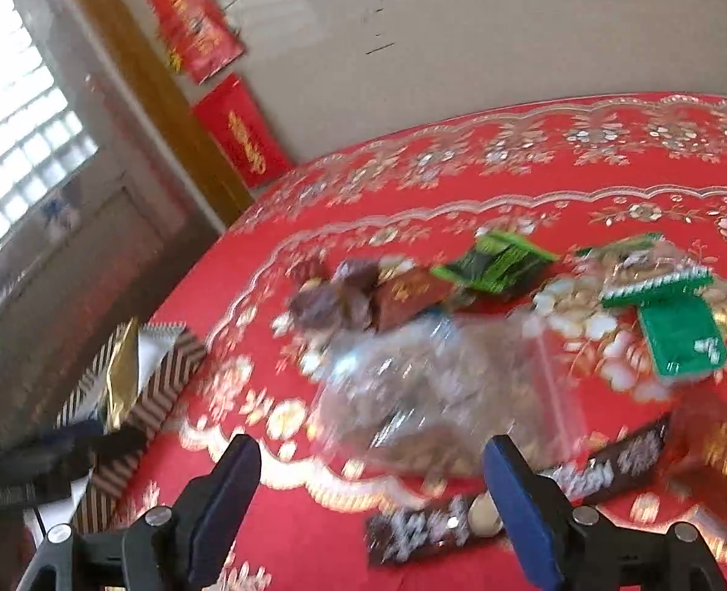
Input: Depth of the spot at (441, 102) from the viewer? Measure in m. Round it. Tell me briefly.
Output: From the viewpoint of this photo, the spot at (441, 102) is 0.56 meters away.
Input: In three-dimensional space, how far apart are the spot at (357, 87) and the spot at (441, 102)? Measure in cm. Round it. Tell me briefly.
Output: The spot at (357, 87) and the spot at (441, 102) sit about 15 centimeters from each other.
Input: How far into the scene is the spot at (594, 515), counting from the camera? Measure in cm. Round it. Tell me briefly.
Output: The spot at (594, 515) is at a depth of 6 centimeters.
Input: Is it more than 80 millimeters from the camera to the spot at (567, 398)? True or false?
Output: True.
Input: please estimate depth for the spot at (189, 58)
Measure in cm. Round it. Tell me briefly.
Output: From the lens, the spot at (189, 58) is about 64 centimeters away.
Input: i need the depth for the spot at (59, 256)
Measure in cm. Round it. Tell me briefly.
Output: The camera sees the spot at (59, 256) at a depth of 55 centimeters.
